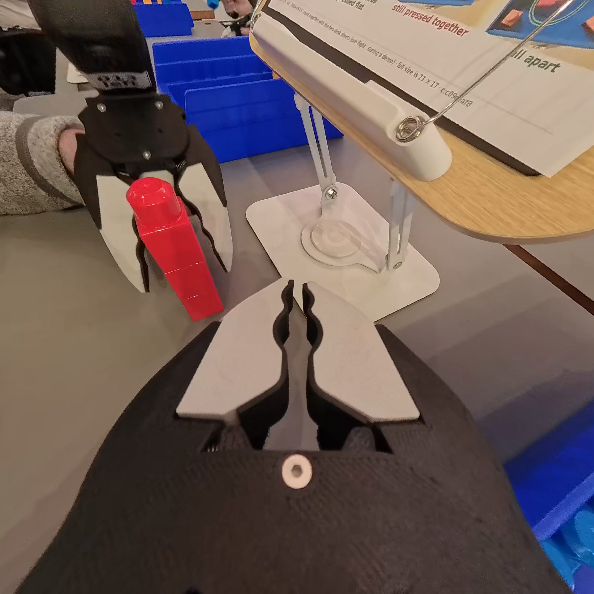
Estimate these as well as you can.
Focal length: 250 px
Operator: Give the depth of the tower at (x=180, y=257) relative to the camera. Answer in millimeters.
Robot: Approximately 182 millimeters
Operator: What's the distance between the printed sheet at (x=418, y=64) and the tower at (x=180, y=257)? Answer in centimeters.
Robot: Approximately 18 centimeters
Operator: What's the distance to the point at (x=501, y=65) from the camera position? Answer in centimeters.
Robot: Approximately 11 centimeters
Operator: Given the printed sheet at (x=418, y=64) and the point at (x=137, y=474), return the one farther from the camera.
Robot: The printed sheet at (x=418, y=64)
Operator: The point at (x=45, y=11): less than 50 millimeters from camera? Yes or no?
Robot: No
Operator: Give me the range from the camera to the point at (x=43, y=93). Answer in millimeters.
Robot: Approximately 1935 millimeters
